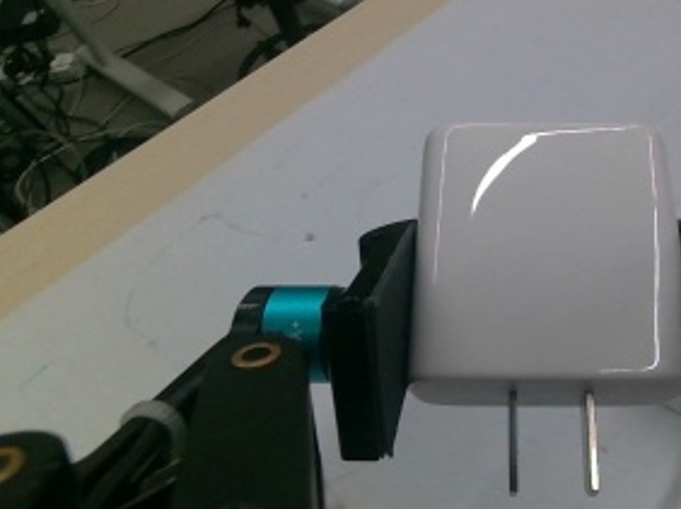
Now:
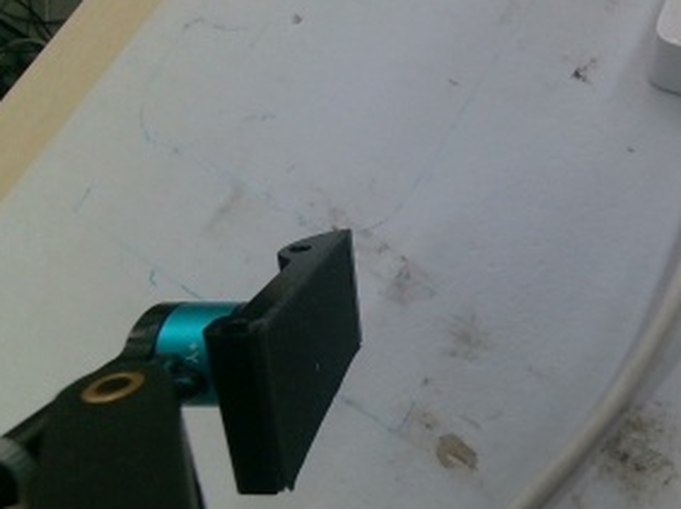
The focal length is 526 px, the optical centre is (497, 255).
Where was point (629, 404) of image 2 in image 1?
out of view
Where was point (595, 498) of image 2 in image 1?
out of view
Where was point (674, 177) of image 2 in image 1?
[644, 489]
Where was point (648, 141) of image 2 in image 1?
[622, 443]
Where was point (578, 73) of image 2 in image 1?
hidden
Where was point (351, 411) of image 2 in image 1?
out of view
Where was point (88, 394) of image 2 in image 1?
on the gripper
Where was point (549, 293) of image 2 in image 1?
out of view
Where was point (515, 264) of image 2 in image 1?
out of view
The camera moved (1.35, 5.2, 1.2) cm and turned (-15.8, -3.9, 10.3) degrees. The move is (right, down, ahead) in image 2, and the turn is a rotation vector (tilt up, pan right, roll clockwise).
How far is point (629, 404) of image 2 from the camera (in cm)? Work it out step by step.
Match in image 1: out of view, so can't triangulate
Depth by eye ≈ 18.5 cm
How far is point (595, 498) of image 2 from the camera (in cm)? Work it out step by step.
Match in image 1: out of view, so can't triangulate
Depth by eye ≈ 18.0 cm
